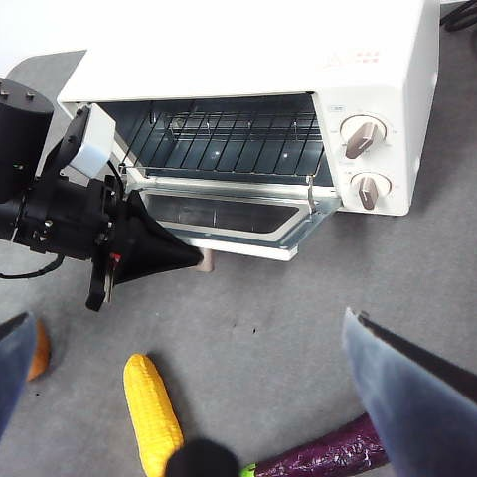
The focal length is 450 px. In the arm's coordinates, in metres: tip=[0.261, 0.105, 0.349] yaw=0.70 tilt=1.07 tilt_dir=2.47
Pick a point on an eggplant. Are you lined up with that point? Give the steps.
Eggplant: at (350, 451)
Where the gripper would land if it went straight down: below the image
Error right in the image: about 0.030 m
Error up in the image: about 0.030 m
Image right, in the arm's axes = (cos(yaw), sin(yaw)) = (cos(0.70), sin(0.70)) = (0.765, 0.644)
Image up, in the arm's axes = (-sin(yaw), cos(yaw)) = (-0.644, 0.765)
Move = error right * image right + error up * image up = 0.030 * (0.765, 0.644) + 0.030 * (-0.644, 0.765) = (0.004, 0.042) m
Target = tip + move = (0.261, 0.105) + (0.004, 0.042) = (0.265, 0.147) m
Length of the move = sqrt(0.004^2 + 0.042^2) = 0.042 m
Lined up (within 0.02 m)? 0.042 >= 0.02, so no
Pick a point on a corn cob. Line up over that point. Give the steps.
Corn cob: at (158, 431)
Where the gripper would land if it went straight down: below the image
Error right in the image: about -0.141 m
Error up in the image: about 0.056 m
Image right, in the arm's axes = (cos(yaw), sin(yaw)) = (cos(0.70), sin(0.70)) = (0.765, 0.644)
Image up, in the arm's axes = (-sin(yaw), cos(yaw)) = (-0.644, 0.765)
Move = error right * image right + error up * image up = -0.141 * (0.765, 0.644) + 0.056 * (-0.644, 0.765) = (-0.144, -0.048) m
Target = tip + move = (0.261, 0.105) + (-0.144, -0.048) = (0.117, 0.057) m
Length of the move = sqrt((-0.144)^2 + (-0.048)^2) = 0.152 m
Already lined up (within 0.02 m)? 0.152 >= 0.02, so no
